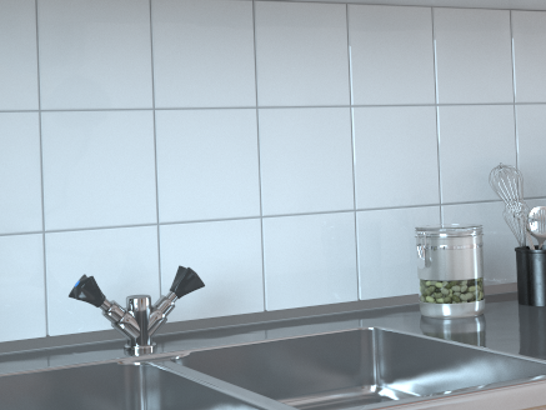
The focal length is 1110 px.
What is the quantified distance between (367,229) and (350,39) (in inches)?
13.5

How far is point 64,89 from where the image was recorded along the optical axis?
1.73 m

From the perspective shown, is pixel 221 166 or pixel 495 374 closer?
pixel 495 374

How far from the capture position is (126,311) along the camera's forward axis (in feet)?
5.42

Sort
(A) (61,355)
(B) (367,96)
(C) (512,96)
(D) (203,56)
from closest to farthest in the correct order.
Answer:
(A) (61,355) → (D) (203,56) → (B) (367,96) → (C) (512,96)

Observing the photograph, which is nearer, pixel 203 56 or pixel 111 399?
pixel 111 399

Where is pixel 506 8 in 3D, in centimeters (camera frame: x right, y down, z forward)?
(45, -38, 212)

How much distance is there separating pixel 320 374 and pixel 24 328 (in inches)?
18.1

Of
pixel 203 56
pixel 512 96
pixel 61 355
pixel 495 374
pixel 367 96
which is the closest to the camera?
pixel 495 374

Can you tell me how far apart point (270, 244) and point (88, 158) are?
35 centimetres

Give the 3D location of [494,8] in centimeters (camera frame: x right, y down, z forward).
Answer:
(43, -38, 211)

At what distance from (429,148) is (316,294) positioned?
1.16 ft

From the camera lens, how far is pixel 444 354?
5.34 ft

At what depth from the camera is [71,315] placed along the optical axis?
1746 mm

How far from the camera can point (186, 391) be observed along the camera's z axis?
4.87 feet

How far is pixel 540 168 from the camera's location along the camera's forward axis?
2171mm

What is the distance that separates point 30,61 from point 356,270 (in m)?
0.68

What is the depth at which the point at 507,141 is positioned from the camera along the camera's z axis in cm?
213

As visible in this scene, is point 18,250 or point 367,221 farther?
point 367,221

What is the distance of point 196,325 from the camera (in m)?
1.84

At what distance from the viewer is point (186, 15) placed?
1822mm

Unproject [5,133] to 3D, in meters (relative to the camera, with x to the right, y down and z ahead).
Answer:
(-0.40, -0.11, 1.69)

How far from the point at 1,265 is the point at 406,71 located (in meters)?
0.81
